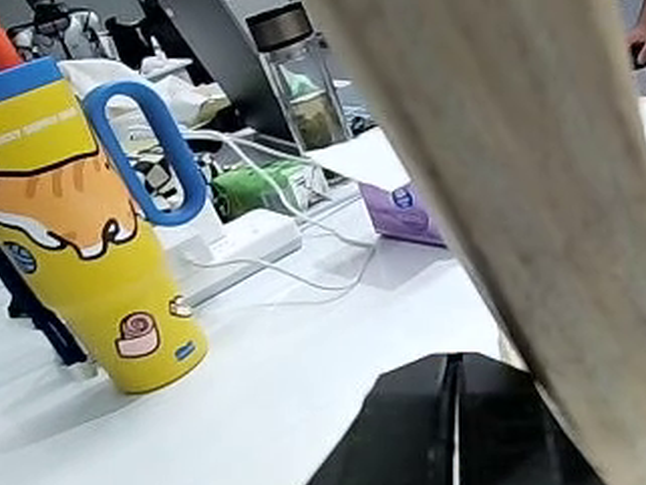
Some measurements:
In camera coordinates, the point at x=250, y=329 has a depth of 48.6 cm.
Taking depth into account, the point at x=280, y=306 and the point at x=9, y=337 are 32.1 cm apart.
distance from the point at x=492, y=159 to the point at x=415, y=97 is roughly 1.1 cm
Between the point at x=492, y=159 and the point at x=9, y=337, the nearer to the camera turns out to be the point at x=492, y=159.
